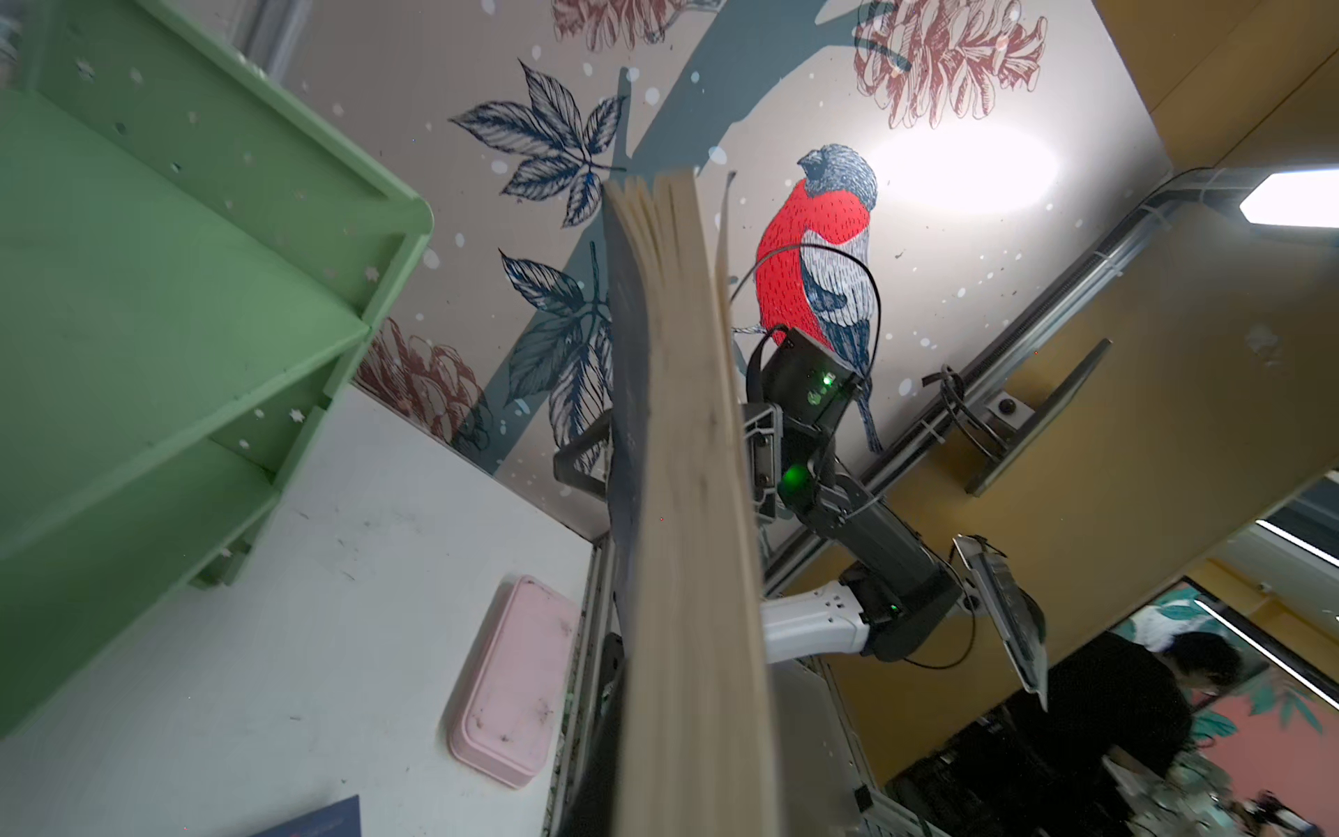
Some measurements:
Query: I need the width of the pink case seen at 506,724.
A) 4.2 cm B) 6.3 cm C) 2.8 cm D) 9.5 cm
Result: D
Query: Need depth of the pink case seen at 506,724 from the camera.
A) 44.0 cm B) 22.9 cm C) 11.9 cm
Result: A
